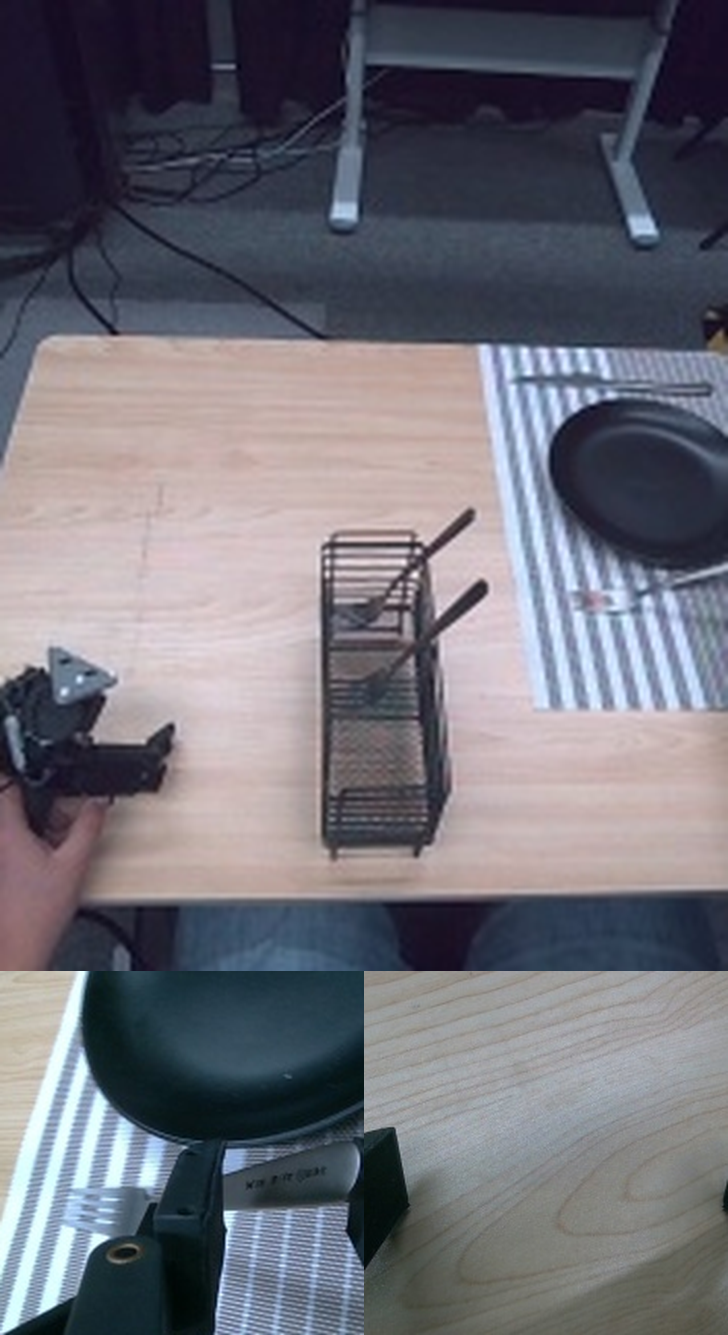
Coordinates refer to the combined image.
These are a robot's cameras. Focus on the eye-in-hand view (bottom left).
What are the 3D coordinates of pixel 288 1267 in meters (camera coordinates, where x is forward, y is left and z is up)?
(0.172, -0.042, -0.045)

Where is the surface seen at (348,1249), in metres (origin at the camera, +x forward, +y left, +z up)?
(0.162, -0.062, -0.036)

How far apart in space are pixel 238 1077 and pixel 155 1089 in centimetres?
4.0

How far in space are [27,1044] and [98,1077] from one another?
0.116m

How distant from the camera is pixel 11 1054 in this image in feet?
1.063

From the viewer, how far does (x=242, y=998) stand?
21.5 centimetres

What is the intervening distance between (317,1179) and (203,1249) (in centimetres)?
3.8

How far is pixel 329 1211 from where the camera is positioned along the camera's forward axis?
0.170m

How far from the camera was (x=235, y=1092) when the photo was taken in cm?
19.9

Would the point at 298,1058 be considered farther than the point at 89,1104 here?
No

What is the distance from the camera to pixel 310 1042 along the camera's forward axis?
0.614ft

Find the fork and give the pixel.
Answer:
(284, 1182)

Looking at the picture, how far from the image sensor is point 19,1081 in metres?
0.309

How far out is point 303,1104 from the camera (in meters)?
0.171

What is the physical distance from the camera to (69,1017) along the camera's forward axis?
302 mm

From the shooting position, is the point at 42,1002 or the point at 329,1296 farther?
the point at 42,1002

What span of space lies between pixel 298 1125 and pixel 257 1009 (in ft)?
0.248

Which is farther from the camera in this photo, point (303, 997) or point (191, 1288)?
point (303, 997)
